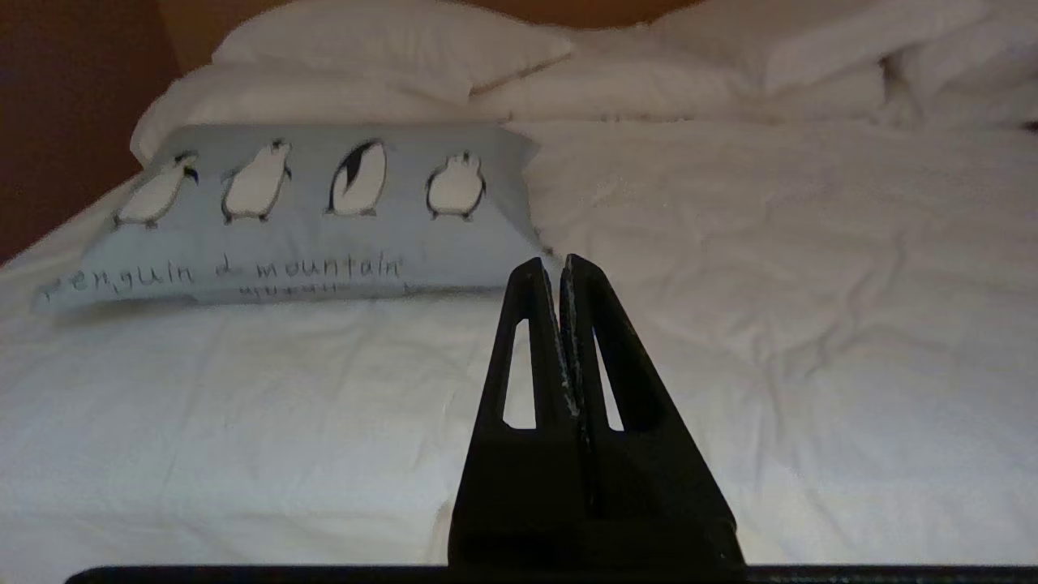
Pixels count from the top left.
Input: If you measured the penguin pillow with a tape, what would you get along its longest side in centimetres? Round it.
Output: 46 centimeters
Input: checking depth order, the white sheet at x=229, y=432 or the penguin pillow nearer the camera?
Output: The white sheet
